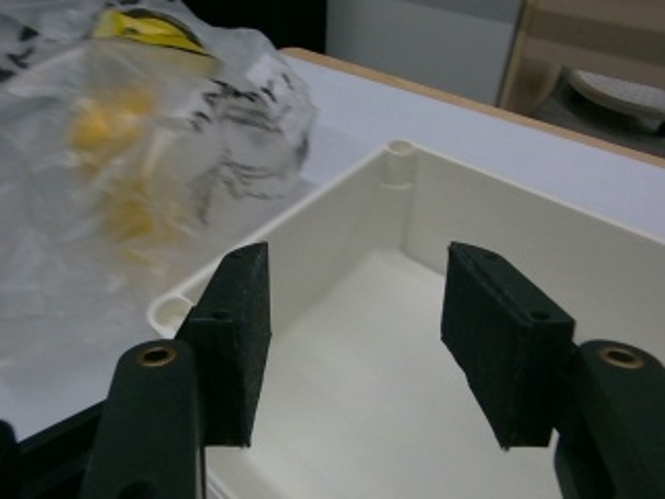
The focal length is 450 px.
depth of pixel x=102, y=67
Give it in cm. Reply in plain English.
The distance between the lens and pixel x=102, y=67 is 22.9 cm.

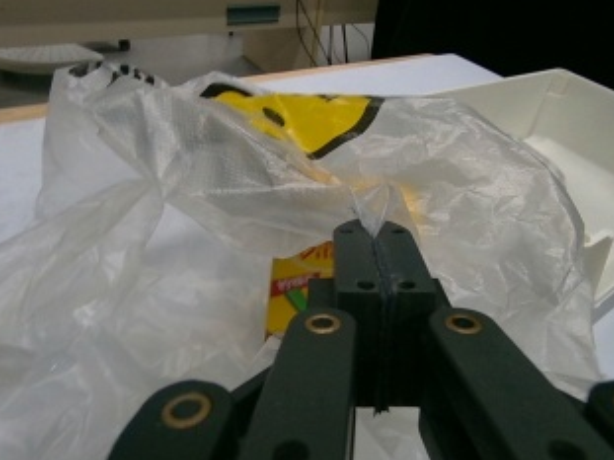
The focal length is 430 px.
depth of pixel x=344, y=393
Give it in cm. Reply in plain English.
The distance between the lens and pixel x=344, y=393 is 5.6 cm.

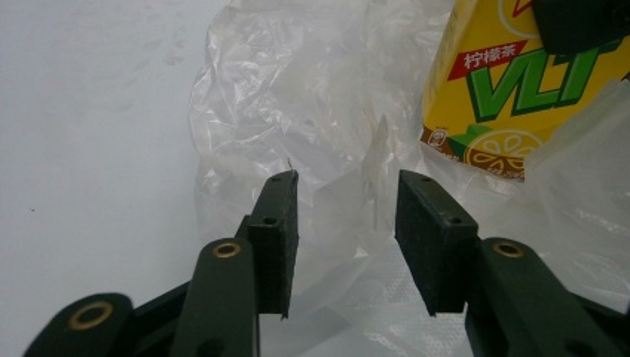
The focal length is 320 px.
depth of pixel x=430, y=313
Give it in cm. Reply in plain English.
The distance between the lens and pixel x=430, y=313 is 7.9 cm.

